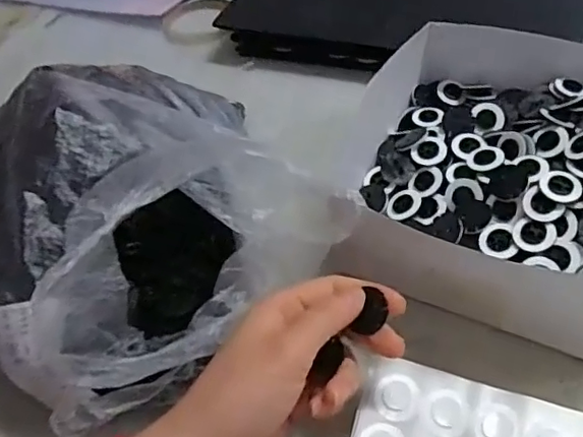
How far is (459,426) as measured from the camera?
0.338 meters

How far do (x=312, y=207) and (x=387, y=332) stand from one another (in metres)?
0.109

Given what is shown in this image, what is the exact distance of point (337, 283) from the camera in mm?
351

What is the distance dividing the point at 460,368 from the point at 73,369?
0.228m

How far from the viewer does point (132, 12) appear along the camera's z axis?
0.692 metres

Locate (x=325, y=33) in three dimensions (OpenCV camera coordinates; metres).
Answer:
(0.036, -0.198, 0.616)

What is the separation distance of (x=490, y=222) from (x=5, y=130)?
12.68 inches

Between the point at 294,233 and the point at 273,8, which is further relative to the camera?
the point at 273,8

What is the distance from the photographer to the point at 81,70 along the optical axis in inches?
17.15

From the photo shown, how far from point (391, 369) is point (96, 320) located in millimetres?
171

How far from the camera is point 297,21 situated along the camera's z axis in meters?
0.618

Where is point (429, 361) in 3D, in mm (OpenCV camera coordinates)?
(91, 92, 390)

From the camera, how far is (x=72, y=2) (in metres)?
0.734

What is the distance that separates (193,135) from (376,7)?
327 mm

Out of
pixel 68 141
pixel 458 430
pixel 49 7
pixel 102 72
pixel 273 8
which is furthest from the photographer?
pixel 49 7

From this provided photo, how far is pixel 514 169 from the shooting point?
397 millimetres

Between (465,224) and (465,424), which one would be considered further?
(465,224)

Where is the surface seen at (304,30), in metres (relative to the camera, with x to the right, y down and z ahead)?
(0.014, -0.200, 0.617)

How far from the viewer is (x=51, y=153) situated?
0.386m

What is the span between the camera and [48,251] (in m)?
0.370

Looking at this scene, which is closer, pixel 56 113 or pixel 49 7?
pixel 56 113

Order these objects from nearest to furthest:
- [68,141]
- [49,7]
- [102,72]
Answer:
[68,141]
[102,72]
[49,7]

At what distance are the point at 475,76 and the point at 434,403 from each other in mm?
274
